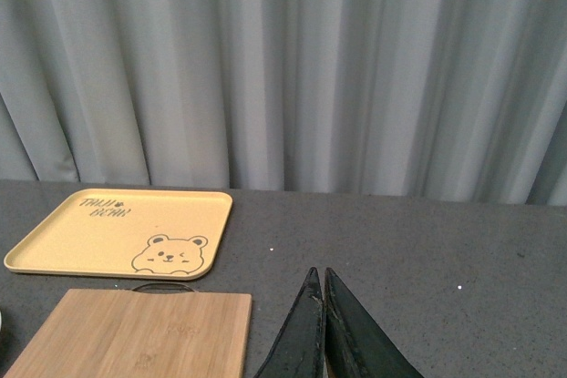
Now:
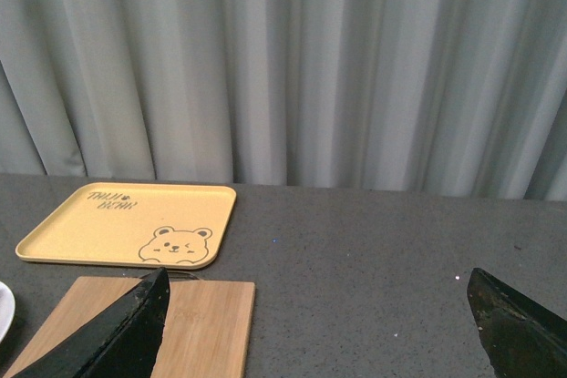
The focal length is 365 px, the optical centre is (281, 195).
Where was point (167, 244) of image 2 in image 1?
[161, 253]
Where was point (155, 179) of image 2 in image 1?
[149, 185]
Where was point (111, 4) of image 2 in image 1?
[102, 5]
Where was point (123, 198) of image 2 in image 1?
[116, 204]
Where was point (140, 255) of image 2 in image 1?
[134, 265]
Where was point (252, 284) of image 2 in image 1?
[248, 296]
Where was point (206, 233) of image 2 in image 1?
[201, 241]
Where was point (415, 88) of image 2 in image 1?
[415, 92]
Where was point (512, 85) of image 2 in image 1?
[514, 88]
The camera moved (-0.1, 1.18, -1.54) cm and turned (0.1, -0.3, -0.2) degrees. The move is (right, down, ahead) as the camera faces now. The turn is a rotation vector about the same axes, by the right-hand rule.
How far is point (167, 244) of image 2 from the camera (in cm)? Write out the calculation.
Match in image 1: (161, 253)
Lens distortion: small
Corrected for the turn = (161, 253) rotated by (-0.1, 0.3, 0.2) degrees = (163, 253)
Parallax in y = 253 - 244 = 9 px, too small to triangulate
Depth by eye ≈ 56.9 cm
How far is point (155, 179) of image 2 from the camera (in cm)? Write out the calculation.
Match in image 1: (149, 185)
Lens distortion: small
Corrected for the turn = (149, 185) rotated by (-0.1, 0.3, 0.2) degrees = (151, 185)
Parallax in y = 185 - 179 = 6 px, too small to triangulate
Depth by eye ≈ 77.2 cm
